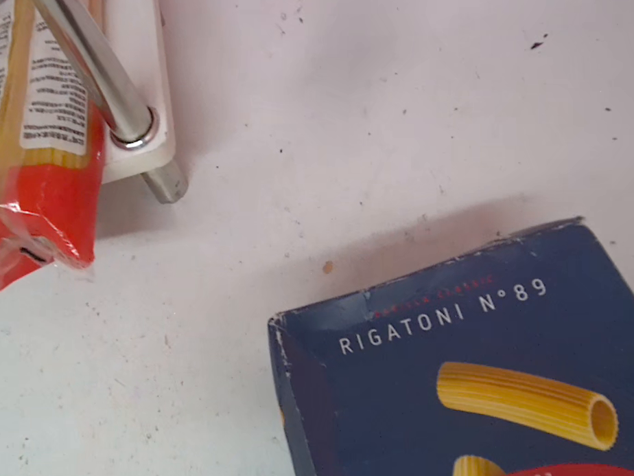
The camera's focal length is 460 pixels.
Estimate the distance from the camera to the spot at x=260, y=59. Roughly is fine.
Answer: 14 inches
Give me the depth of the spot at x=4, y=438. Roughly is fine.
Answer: 10 inches
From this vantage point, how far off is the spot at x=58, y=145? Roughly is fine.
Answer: 9 inches
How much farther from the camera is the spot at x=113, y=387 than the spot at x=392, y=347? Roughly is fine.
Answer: 2 inches
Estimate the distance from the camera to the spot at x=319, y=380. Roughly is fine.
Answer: 8 inches
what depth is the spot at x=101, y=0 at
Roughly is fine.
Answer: 12 inches
